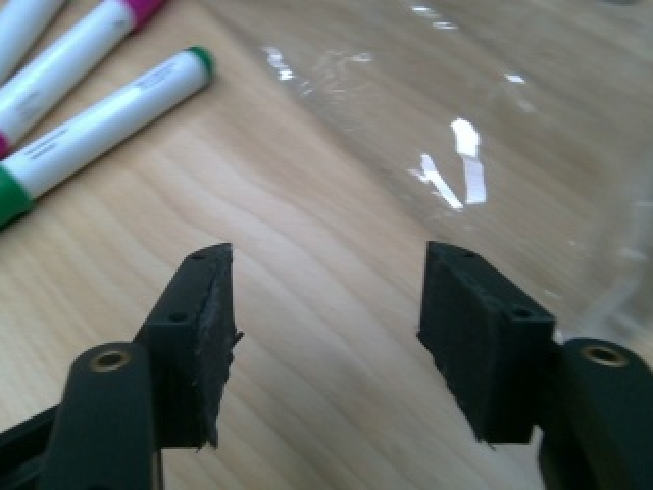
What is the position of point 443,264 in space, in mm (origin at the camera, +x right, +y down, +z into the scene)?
(23, 4, 89)

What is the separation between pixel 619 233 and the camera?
0.170 metres

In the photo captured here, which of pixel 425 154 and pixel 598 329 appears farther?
pixel 425 154

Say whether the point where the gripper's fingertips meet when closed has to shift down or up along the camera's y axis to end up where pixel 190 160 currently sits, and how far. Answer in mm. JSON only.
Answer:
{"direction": "up", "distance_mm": 40}

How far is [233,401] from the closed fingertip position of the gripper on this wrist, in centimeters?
4.2

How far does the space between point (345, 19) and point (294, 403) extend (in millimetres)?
187

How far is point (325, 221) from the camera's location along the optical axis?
155 mm

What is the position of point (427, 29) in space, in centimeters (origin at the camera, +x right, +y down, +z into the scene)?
(5.0, -10.8, 22.7)

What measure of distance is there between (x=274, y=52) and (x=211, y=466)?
0.561ft

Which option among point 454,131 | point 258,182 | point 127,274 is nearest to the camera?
point 127,274

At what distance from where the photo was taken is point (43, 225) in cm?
13.7

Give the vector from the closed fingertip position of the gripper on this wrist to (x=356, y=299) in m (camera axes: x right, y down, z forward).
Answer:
(0.009, 0.008, 0.027)

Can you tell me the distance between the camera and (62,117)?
0.163 meters

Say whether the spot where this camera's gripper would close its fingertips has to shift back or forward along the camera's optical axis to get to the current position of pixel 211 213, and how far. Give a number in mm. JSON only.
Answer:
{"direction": "forward", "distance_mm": 36}

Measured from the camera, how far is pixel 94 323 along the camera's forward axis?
0.123 metres

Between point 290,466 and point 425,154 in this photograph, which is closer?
point 290,466

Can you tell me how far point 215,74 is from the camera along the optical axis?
0.187m

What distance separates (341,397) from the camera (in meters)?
0.123

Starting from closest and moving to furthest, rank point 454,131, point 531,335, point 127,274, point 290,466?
1. point 531,335
2. point 290,466
3. point 127,274
4. point 454,131

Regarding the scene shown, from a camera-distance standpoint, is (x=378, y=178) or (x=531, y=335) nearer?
(x=531, y=335)

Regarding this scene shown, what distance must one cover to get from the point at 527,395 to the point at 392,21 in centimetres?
20.5

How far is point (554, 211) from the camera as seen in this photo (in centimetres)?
17.2

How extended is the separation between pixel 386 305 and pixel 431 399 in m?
0.030

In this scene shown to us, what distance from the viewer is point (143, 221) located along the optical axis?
5.65 inches

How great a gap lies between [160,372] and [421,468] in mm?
80

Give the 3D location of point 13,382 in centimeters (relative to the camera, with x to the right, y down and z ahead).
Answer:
(-8.4, 3.7, 11.1)

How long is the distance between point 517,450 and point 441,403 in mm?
22
